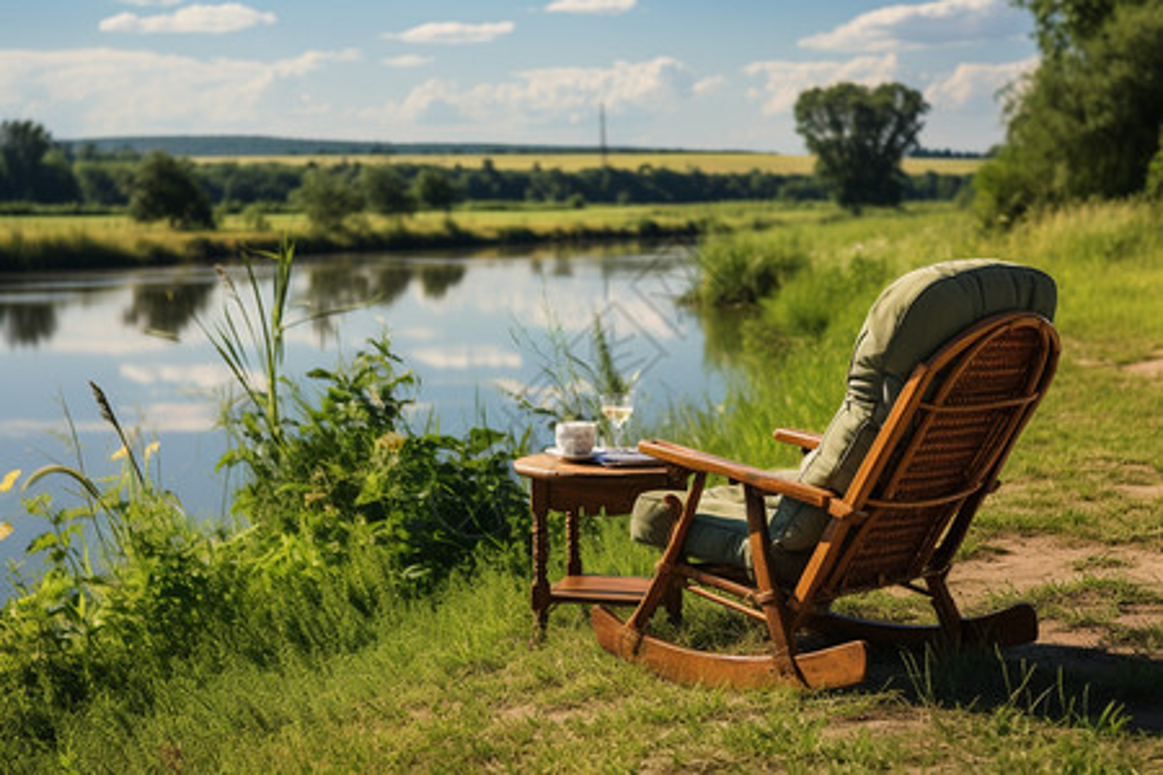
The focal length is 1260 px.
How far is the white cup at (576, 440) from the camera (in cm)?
432.0
